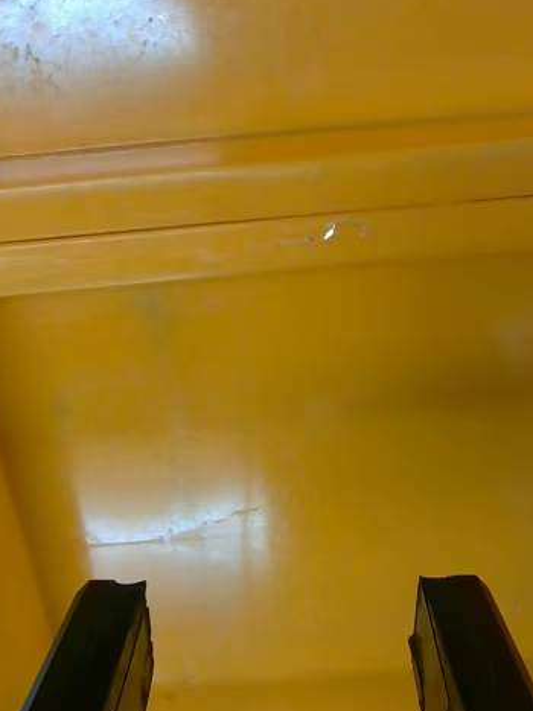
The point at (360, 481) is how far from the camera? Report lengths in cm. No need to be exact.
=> 27 centimeters
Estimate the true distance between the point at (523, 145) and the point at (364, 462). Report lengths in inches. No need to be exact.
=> 6 inches
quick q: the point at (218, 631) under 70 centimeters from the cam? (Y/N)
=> Y
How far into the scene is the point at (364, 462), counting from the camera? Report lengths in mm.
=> 264 millimeters
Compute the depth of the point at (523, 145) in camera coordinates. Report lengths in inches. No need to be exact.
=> 6 inches
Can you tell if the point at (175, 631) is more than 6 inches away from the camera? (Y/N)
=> Y
